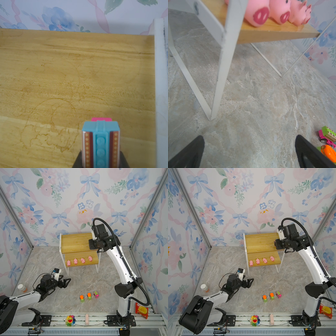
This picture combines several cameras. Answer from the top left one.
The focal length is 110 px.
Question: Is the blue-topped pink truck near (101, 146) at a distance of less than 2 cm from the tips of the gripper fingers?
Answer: No.

